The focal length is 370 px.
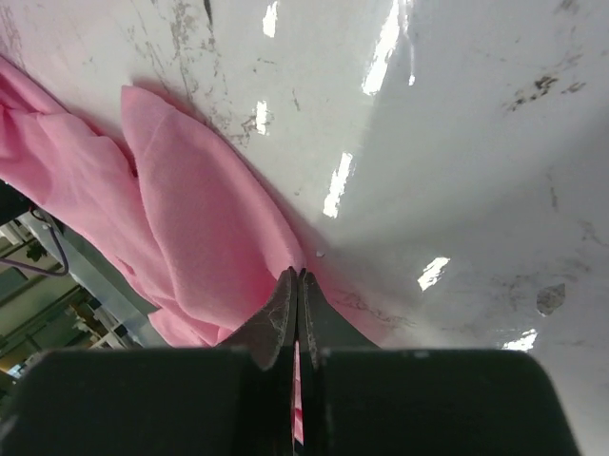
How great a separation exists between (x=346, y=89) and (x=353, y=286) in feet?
0.271

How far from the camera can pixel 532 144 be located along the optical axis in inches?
2.99

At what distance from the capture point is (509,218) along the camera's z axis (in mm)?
89

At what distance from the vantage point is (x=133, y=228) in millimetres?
195

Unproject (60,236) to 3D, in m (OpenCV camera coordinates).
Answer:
(-0.420, 0.012, 0.639)

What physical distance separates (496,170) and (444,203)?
0.057 feet

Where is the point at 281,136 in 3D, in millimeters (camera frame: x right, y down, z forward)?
(-7, -31, 125)

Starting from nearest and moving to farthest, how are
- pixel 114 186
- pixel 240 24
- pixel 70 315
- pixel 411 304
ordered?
pixel 240 24, pixel 411 304, pixel 114 186, pixel 70 315

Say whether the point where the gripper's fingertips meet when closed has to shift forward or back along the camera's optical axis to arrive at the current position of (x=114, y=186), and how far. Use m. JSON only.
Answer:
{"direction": "forward", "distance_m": 0.049}

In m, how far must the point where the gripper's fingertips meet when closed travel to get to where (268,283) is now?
0.022

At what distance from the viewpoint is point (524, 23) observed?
65 millimetres

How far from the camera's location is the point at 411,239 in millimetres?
115

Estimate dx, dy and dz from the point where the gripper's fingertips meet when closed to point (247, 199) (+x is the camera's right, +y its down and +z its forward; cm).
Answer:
(-2.0, -3.3, 0.2)

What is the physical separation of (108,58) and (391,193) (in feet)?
0.474

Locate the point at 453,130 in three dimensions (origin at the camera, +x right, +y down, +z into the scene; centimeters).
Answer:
(3.5, -2.3, 8.5)

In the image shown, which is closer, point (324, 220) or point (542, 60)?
point (542, 60)

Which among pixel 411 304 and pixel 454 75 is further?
pixel 411 304

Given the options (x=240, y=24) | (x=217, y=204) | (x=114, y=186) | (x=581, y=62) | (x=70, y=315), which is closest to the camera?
(x=581, y=62)

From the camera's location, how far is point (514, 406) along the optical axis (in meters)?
0.031

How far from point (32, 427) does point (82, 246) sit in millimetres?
617

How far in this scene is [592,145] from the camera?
2.73 inches

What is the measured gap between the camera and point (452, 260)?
11.0 centimetres

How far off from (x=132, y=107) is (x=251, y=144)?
2.34 inches

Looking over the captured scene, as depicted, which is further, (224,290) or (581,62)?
(224,290)

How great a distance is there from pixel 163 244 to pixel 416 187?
0.355ft

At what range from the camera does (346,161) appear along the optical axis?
11.2 centimetres

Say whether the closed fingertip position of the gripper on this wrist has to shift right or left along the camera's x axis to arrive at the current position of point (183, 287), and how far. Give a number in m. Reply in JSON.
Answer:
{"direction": "left", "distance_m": 0.050}
